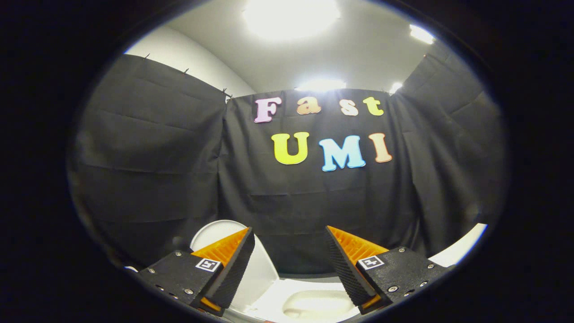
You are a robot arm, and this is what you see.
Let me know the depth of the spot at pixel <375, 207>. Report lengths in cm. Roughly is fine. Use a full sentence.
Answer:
The spot at pixel <375, 207> lies at roughly 101 centimeters from the camera.
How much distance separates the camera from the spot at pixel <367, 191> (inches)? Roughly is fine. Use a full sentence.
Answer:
From where the picture was taken, the spot at pixel <367, 191> is about 41 inches away.
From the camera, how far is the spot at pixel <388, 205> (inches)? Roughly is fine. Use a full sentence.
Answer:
The distance between the lens and the spot at pixel <388, 205> is 39 inches.
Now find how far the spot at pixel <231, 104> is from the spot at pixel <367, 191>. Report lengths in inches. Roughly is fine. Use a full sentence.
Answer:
Measured point to point, the spot at pixel <367, 191> and the spot at pixel <231, 104> are 63 inches apart.
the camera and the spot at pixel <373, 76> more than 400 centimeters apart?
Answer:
no
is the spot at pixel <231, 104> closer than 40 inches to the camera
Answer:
no
